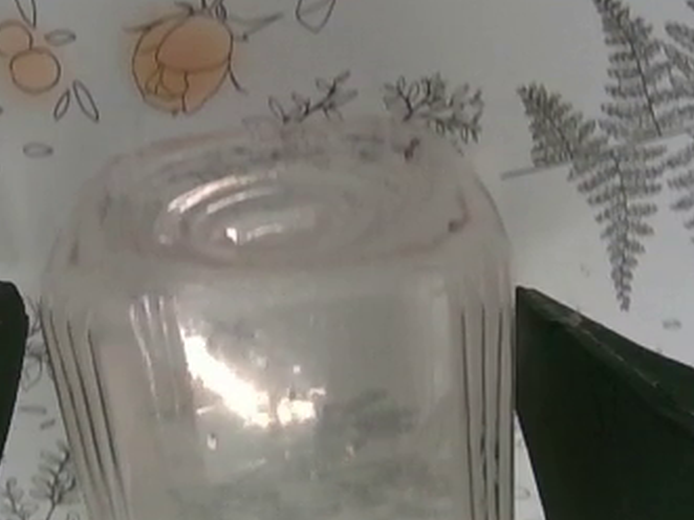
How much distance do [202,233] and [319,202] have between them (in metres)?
0.020

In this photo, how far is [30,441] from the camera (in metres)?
0.174

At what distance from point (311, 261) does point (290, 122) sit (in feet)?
0.085

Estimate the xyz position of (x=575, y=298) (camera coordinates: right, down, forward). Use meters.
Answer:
(0.043, 0.007, 0.164)

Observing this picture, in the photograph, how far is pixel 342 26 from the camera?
13.7 centimetres

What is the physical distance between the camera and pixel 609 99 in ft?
0.478

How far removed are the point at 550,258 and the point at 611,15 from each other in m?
0.046

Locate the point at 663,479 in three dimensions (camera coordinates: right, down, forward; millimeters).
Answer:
(34, 24, 96)

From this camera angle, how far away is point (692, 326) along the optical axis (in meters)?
0.168

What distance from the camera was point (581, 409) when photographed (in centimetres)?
11.7

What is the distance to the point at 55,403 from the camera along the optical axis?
0.170 metres

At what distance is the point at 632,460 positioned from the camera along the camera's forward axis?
10.3 cm

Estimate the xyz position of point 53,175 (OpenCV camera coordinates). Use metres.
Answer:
(-0.054, -0.016, 0.146)

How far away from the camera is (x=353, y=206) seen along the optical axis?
13.6cm

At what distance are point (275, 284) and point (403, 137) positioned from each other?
1.37 inches

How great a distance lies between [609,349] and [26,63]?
0.340ft

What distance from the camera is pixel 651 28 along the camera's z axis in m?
0.140

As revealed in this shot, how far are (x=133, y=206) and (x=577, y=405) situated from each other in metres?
0.078
